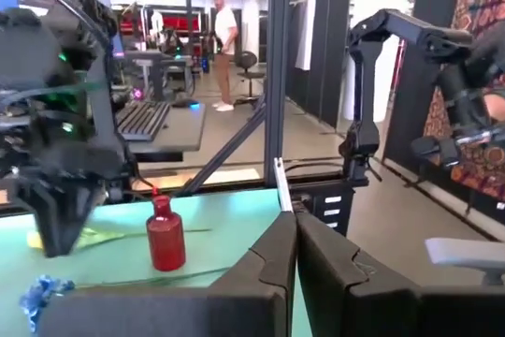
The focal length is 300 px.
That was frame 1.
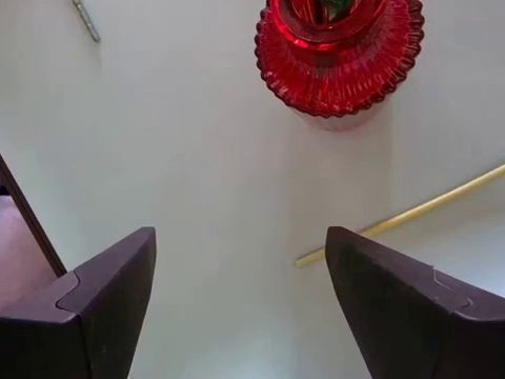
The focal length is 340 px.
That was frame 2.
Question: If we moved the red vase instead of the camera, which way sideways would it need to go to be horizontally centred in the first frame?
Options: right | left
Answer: right

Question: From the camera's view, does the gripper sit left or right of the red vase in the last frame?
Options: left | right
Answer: left

